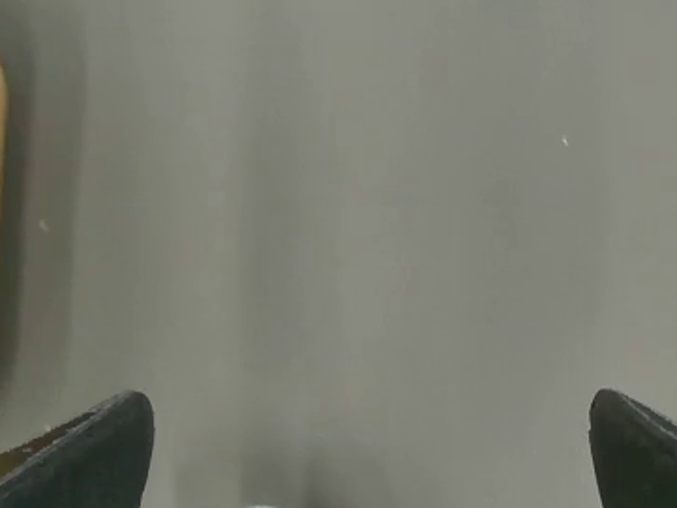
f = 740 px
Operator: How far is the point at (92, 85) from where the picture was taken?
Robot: That's 12.4 in.
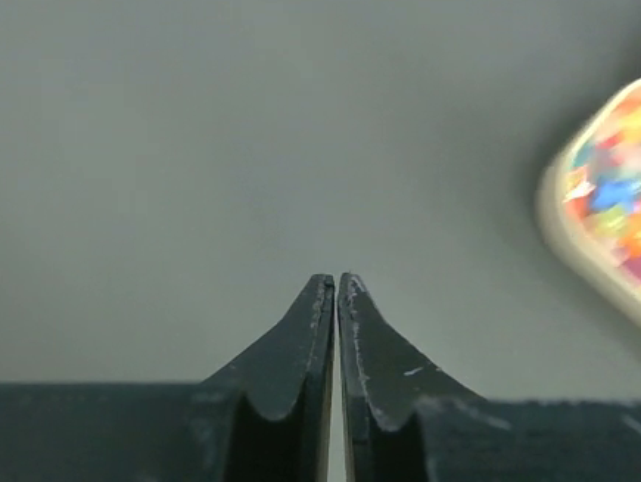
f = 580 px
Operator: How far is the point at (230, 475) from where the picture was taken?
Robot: That's 1.7 in.
